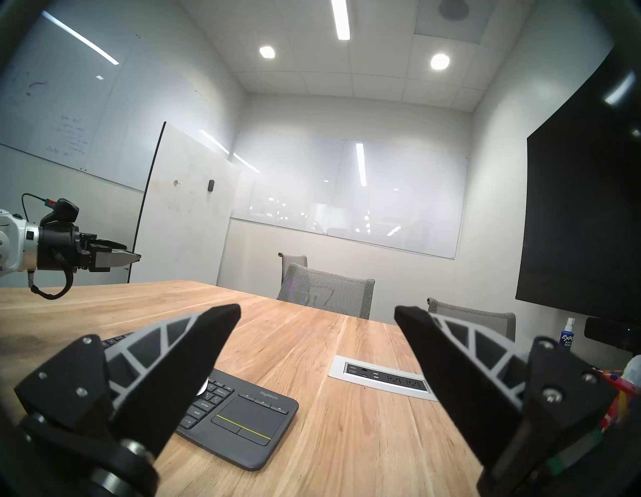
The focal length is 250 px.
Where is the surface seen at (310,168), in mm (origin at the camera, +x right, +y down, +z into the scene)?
(-86, -981, 3140)

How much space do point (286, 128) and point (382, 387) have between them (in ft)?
11.20

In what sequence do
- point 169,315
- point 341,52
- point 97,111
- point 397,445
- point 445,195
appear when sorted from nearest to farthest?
point 397,445
point 169,315
point 97,111
point 341,52
point 445,195

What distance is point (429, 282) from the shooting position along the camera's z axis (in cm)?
268.3

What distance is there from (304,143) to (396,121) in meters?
1.21

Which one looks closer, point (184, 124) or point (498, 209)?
point (498, 209)

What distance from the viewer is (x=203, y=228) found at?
8.778 feet

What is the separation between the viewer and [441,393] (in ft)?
0.24

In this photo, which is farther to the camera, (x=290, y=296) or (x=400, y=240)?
(x=400, y=240)

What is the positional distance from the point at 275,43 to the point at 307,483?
326.5 centimetres

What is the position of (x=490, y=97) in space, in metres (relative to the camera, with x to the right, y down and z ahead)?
(1.781, -1.490, 2.147)

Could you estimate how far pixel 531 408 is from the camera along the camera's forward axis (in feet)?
0.14

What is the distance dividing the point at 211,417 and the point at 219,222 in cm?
289.3

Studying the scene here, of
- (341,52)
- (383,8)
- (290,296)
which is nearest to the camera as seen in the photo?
(290,296)

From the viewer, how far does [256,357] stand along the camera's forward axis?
0.51 metres

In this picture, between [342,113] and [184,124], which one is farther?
[342,113]

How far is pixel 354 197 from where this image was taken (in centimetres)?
297.7

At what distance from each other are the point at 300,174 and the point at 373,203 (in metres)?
1.02

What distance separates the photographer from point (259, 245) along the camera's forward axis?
10.527 ft

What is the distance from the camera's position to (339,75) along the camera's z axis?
2.71 m

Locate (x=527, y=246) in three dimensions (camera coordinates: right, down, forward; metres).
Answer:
(1.136, 0.017, 1.163)

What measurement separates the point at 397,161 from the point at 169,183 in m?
2.49

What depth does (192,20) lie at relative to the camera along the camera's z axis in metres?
2.05
